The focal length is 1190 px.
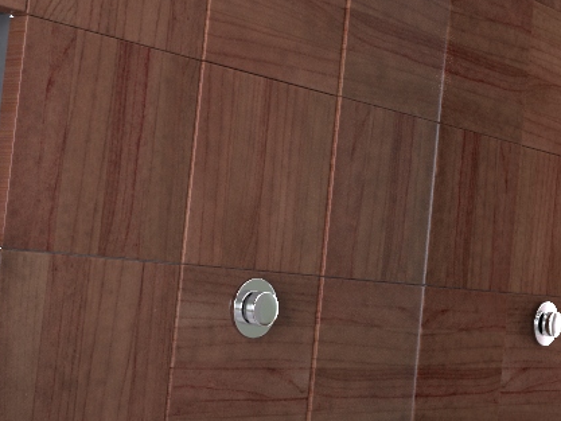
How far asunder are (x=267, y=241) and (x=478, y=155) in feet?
1.62

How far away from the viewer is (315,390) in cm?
208

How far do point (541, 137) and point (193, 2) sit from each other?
0.70 m

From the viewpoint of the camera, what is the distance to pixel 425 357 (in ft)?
7.46

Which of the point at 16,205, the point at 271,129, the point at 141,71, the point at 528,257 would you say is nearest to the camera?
the point at 16,205

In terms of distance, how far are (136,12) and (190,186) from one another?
28cm

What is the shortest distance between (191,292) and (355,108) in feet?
1.58

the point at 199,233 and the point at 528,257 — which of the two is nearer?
the point at 199,233

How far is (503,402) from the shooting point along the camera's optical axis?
2.14 metres

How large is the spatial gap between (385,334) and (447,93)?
0.49 metres

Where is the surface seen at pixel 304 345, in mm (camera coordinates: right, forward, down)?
(43, 2065, 232)

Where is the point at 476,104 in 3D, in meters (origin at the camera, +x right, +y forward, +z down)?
(0.37, 2.25, -0.20)

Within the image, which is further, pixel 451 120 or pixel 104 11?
pixel 451 120

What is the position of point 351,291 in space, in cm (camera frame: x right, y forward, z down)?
(13, 214, 14)

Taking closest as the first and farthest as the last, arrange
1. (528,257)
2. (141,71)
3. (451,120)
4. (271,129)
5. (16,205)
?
(16,205), (141,71), (271,129), (528,257), (451,120)

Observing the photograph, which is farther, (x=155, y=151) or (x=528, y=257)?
(x=528, y=257)

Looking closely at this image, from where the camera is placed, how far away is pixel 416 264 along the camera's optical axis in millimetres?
2270

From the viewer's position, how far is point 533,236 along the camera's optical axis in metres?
2.13

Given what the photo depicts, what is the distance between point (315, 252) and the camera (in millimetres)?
2076

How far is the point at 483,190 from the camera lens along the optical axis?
2.22 metres

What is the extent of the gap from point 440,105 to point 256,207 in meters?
0.53

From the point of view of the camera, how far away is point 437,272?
2.28 meters

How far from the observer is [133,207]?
70.7 inches
